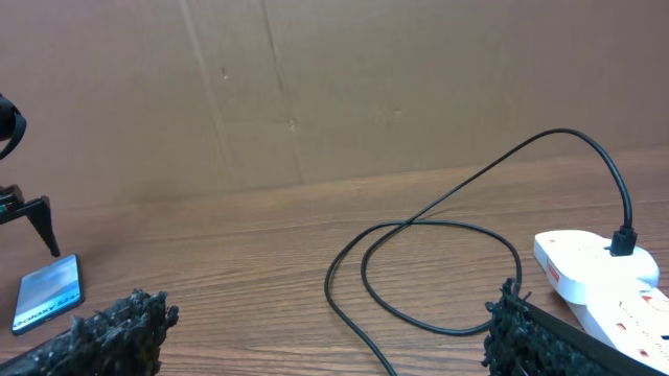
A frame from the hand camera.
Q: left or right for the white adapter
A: right
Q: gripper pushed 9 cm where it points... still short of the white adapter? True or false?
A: true
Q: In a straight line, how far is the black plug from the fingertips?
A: 28.3 cm
